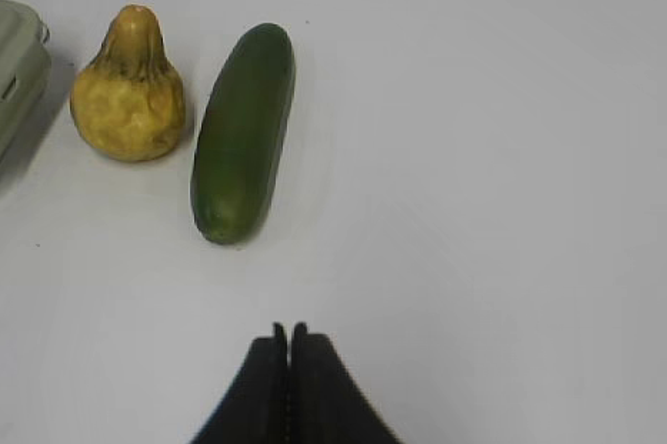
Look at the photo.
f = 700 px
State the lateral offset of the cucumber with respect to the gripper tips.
0.021 metres to the left
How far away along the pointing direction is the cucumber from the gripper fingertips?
around 0.297 metres
